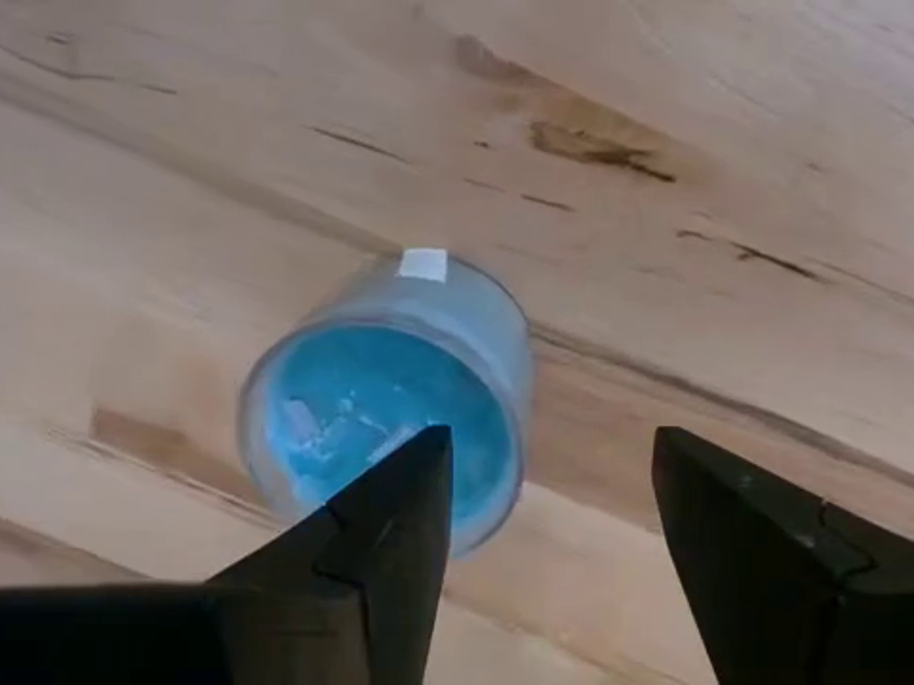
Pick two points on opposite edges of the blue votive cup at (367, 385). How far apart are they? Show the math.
Actual size ≈ 5.0 cm
Edges: (257, 363), (527, 419)
Apparent size = √((527 − 257)² + (419 − 363)²) = 276 px
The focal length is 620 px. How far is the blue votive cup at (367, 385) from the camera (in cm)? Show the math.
Distance = focal length × actual size ÷ apparent size = 620 × 5.0 ÷ 276 = 11.2 cm
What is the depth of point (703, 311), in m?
0.14
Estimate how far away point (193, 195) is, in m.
0.14
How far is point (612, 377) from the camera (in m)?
0.15
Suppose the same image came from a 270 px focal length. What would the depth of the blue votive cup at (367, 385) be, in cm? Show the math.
Distance = focal length × actual size ÷ apparent size = 270 × 5.0 ÷ 276 = 4.9 cm
